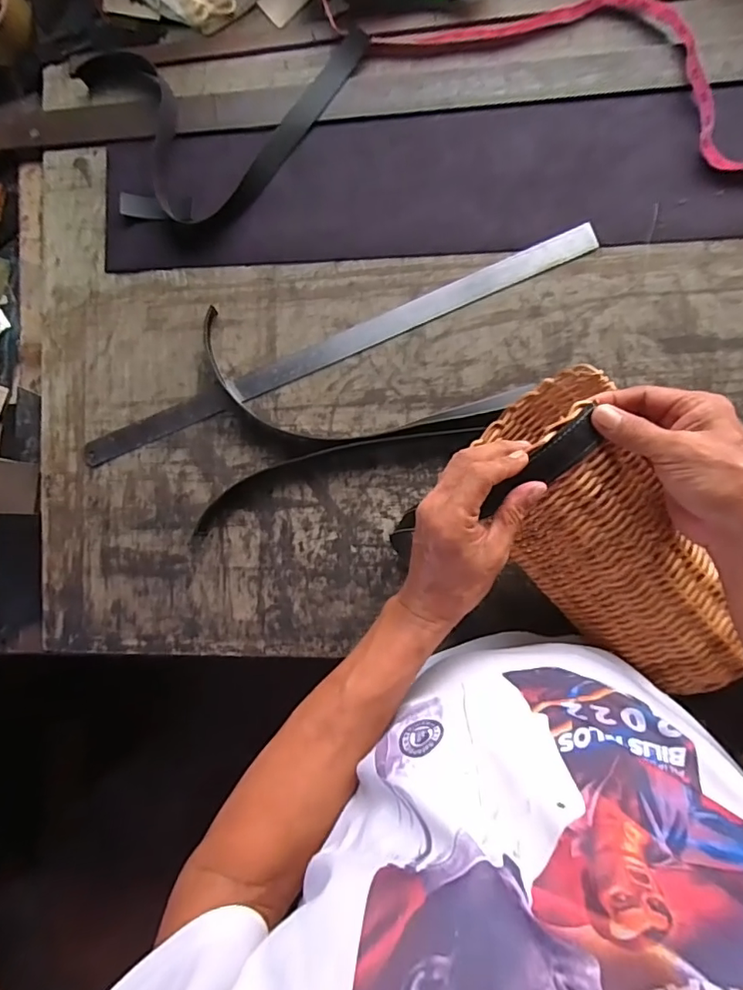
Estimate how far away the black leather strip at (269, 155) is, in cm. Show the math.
Opposite edges: (70, 74), (367, 50)
Real size: about 34.1 cm
Size in the image = sqrt((367 - 70)^2 + (74 - 50)^2) = 298 px
Focal length: about 520 px
Distance from the camera = focal length * real size / size in the image = 520 * 34.1 / 298 = 59.5 cm
